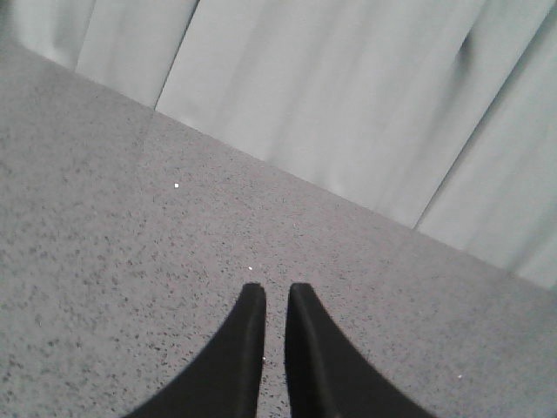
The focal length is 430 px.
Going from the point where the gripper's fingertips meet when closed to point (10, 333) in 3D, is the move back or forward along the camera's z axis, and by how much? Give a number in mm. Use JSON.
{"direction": "forward", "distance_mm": 117}

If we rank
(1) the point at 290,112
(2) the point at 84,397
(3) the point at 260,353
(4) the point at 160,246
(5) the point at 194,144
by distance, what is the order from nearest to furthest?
(3) the point at 260,353 < (2) the point at 84,397 < (4) the point at 160,246 < (5) the point at 194,144 < (1) the point at 290,112

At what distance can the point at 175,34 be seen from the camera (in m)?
0.57

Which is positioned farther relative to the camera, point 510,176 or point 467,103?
point 510,176

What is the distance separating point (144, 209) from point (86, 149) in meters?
0.10

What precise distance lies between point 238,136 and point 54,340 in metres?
0.43

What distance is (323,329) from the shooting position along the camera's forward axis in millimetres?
88

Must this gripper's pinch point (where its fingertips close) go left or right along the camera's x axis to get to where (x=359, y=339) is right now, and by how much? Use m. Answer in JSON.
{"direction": "right", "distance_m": 0.070}

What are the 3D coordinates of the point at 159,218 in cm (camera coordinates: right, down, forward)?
(-10.9, 2.4, 39.3)

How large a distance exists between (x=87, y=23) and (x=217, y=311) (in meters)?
0.45

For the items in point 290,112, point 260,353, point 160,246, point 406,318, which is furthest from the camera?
point 290,112

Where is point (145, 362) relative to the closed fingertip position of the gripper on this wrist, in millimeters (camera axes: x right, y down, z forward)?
(-79, 68, 140)

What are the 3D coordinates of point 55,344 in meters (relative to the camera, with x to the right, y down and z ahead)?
(-0.124, 0.085, 0.241)

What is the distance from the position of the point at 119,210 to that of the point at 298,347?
320 millimetres

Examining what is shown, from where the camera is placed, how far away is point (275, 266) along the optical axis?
0.41m

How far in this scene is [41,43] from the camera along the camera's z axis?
0.59 meters

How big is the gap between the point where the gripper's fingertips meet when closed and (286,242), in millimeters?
346

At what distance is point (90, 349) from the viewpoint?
24.8 cm

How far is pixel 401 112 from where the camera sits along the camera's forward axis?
0.61 m

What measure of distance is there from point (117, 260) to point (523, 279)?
66.0 cm

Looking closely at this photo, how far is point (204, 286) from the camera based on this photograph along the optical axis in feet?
1.11

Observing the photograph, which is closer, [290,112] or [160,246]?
[160,246]

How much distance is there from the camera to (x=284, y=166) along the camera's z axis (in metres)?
0.65

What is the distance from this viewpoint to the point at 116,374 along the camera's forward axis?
242 mm

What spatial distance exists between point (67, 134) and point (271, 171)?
0.894 ft

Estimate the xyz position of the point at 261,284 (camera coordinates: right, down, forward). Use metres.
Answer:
(-0.015, 0.081, 0.375)

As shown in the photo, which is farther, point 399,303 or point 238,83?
point 238,83
